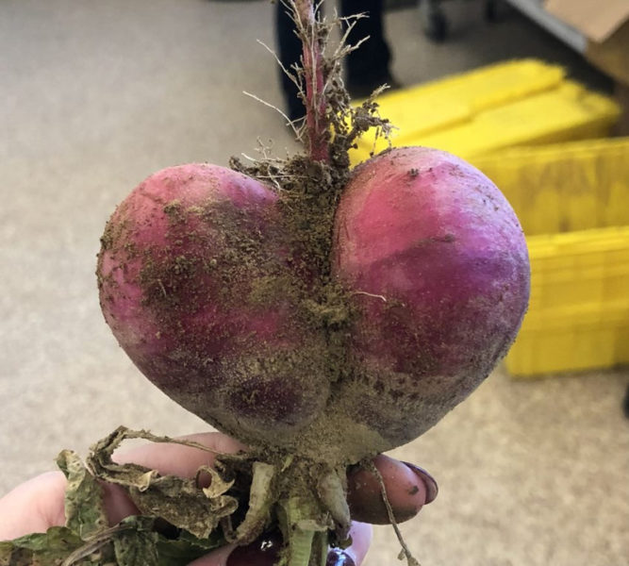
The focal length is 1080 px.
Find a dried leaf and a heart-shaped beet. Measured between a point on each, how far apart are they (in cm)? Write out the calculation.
Dried leaf: at (164, 487), depth ~ 30.5 cm
Heart-shaped beet: at (264, 299), depth ~ 28.3 cm
Gap across the image ~ 6.1 cm
Depth gap = 30.5 - 28.3 = 2.2 cm
Total distance = sqrt(gap across the image**2 + depth gap**2) = sqrt(6.1**2 + 2.2**2) = 6.5 cm
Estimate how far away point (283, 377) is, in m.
0.286
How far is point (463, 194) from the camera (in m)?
0.276
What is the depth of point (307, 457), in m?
0.304
